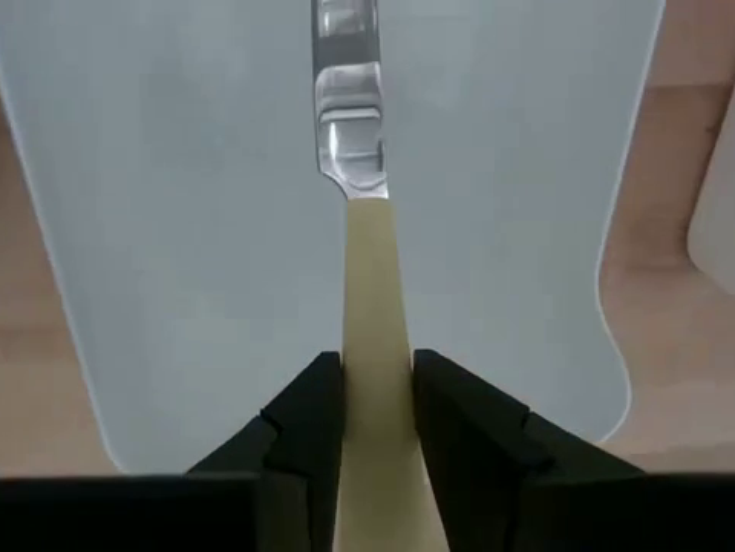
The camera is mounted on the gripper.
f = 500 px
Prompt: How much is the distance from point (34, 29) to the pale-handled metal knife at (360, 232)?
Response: Straight-line distance, point (34, 29) to the pale-handled metal knife at (360, 232): 4.9 inches.

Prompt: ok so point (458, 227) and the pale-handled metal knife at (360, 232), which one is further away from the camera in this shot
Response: Comparing point (458, 227) with the pale-handled metal knife at (360, 232), the object at greater depth is point (458, 227).

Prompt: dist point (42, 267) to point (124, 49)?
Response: Measured in 3D, the distance from point (42, 267) to point (124, 49) is 3.4 inches.

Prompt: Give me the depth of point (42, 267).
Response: The estimated depth of point (42, 267) from the camera is 6.8 inches.

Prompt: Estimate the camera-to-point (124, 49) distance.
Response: The camera is separated from point (124, 49) by 5.8 inches.

